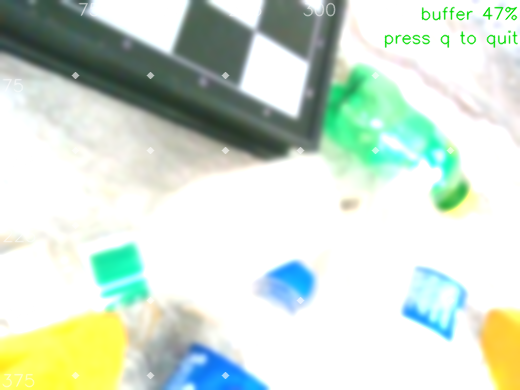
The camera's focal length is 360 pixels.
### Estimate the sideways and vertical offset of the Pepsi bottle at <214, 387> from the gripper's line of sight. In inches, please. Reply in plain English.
The offset is 1.6 inches to the left and 3.1 inches down.

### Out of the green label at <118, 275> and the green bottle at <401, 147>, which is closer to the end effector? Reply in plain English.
Nearer: the green label

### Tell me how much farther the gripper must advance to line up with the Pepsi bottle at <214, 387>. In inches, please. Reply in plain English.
That'd be 1.6 inches.

